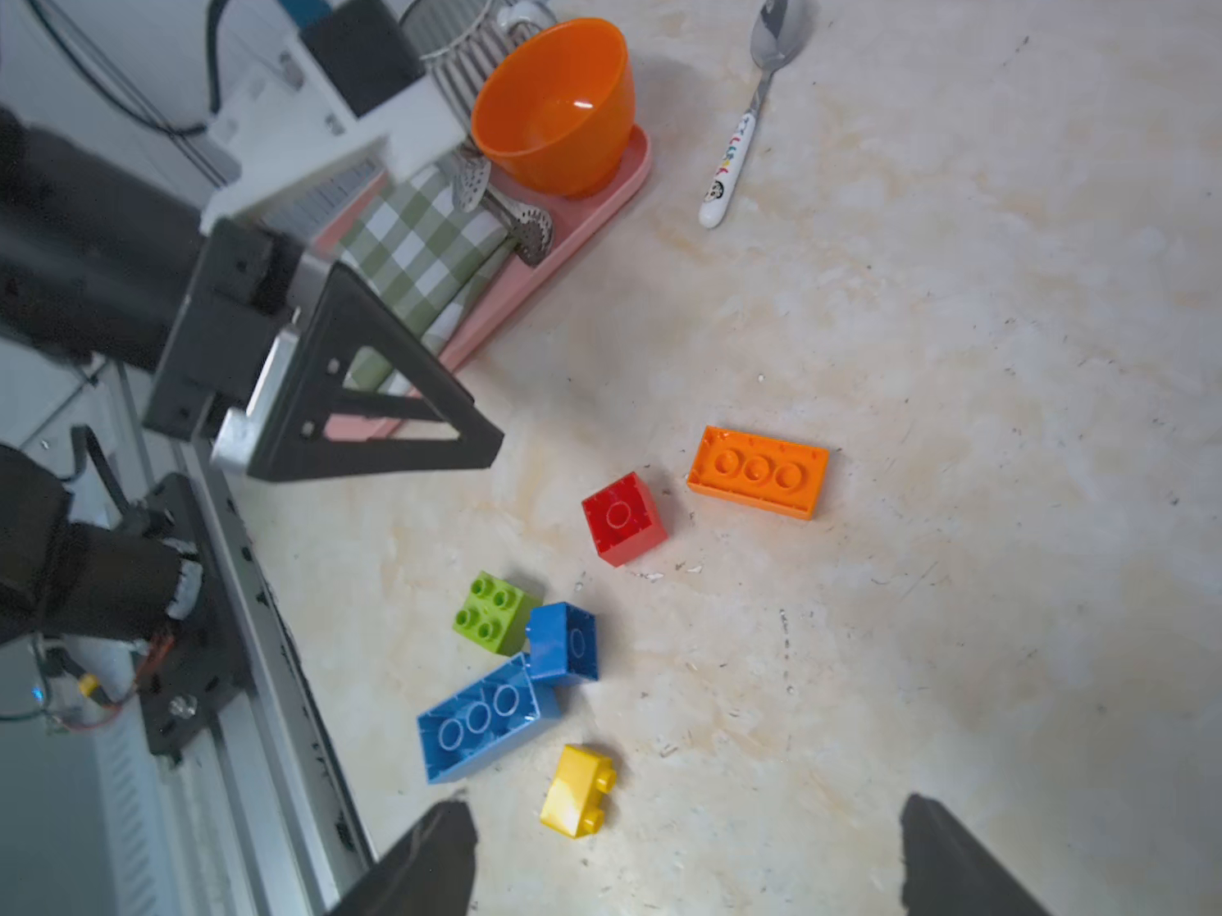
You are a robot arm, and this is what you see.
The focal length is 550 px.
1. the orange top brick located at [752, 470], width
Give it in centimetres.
3.4 centimetres
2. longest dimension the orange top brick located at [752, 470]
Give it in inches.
2.5 inches
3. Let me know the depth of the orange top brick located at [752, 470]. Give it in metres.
0.270 metres
